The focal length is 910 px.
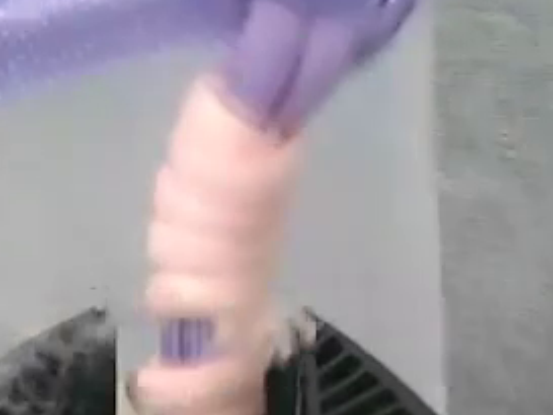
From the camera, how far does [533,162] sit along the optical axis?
361 millimetres

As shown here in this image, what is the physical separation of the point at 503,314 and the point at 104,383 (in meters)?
0.223

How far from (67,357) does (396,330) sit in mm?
217

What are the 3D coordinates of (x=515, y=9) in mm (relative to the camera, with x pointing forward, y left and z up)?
(425, -108, 91)

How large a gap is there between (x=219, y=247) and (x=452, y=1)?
0.354m

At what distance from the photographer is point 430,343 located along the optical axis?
31.1 centimetres

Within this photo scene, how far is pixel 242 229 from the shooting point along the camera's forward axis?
106 mm

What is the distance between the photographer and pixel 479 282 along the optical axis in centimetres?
32.6

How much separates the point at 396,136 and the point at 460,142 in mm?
25

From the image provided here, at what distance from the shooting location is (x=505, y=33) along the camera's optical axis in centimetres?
41.4

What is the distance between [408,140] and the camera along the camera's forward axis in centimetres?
37.4

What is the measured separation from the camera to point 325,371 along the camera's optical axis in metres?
0.111

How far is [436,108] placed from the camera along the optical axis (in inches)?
15.19

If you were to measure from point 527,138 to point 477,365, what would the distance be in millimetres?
108

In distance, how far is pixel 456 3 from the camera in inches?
17.02

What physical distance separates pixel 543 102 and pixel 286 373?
0.964 feet

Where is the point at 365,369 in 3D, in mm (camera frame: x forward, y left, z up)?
(112, -11, -19)

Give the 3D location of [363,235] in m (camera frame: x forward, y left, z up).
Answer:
(0.343, -0.032, -0.010)
